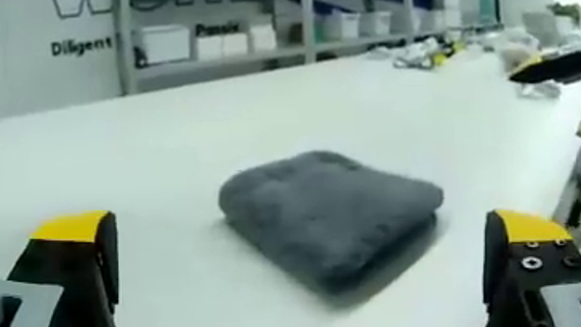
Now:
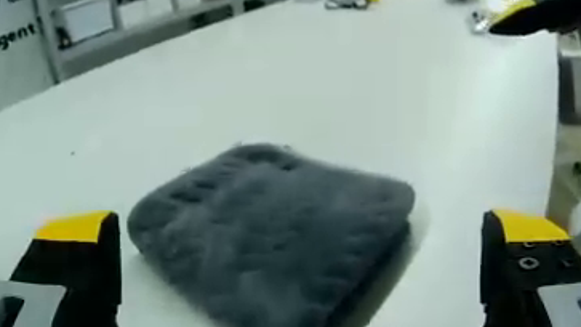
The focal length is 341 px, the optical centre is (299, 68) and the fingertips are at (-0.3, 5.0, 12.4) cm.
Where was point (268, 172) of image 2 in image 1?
[336, 169]
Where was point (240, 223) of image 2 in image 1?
[312, 195]
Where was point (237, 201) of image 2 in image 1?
[311, 182]
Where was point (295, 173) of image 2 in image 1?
[355, 172]
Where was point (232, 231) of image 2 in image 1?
[306, 199]
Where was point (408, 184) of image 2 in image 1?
[439, 188]
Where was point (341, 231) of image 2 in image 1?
[385, 208]
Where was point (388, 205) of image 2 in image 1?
[420, 199]
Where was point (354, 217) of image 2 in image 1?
[396, 201]
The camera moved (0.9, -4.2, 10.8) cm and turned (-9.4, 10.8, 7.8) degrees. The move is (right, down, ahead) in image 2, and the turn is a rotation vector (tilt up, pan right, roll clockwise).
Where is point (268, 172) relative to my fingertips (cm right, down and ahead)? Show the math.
Match in image 1: (336, 169)
Lens distortion: small
Corrected for the turn = (336, 169) rotated by (9.4, -10.8, -7.8) degrees = (281, 109)
Disparity in y = 109 - 172 = -63 px
Pixels from centre = 109 - 68 = 41 px
Depth = (focal length · move down - pixels from centre · move ahead) / disparity = (341 · (-4.2) - 41 · 10.8) / (-63) = (-1432.2 - 442.8) / (-63) = -1875 / (-63) = 29.8 cm
Right of the camera ≈ -2.8 cm
Down from the camera ≈ 9.3 cm
From the fingertips = (right, down, depth) - fingertips = (-2.8, 9.3, 29.8) - (-0.3, 5.0, 12.4) = (-2.5, 4.3, 17.4) cm
Is that point where the fingertips would close? no
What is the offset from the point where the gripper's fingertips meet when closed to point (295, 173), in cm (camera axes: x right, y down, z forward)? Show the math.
Match in image 1: (355, 172)
Lens distortion: small
Corrected for the turn = (355, 172) rotated by (9.4, -10.8, -7.8) degrees = (299, 108)
Disparity in y = 108 - 173 = -65 px
Pixels from centre = 108 - 68 = 40 px
Depth = (focal length · move down - pixels from centre · move ahead) / disparity = (341 · (-4.2) - 40 · 10.8) / (-65) = (-1432.2 - 432) / (-65) = -1864.2 / (-65) = 28.7 cm
Right of the camera ≈ -0.3 cm
Down from the camera ≈ 9.1 cm
From the fingertips = (right, down, depth) - fingertips = (-0.3, 9.1, 28.7) - (-0.3, 5.0, 12.4) = (0.0, 4.1, 16.3) cm
Is that point where the fingertips would close? no
